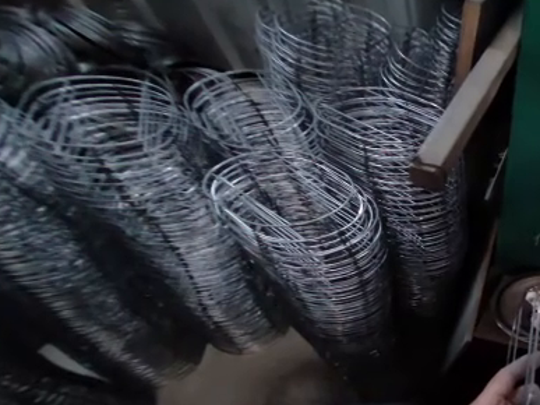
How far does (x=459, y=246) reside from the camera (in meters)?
0.71

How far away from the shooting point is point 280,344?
1.15 metres

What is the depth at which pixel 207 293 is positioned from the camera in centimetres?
95.1

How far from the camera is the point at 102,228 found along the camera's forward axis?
0.87 metres

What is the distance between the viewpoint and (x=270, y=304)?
103.6 cm

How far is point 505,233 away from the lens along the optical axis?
2.541 ft

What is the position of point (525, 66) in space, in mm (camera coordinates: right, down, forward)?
(257, -215, 473)

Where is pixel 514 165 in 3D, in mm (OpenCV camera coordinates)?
(316, -89, 602)

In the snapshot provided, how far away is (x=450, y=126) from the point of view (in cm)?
38.8

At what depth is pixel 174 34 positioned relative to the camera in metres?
1.66

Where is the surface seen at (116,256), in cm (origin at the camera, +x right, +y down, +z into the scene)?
(-22.0, 12.4, 95.9)

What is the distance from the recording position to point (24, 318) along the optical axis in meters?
0.94
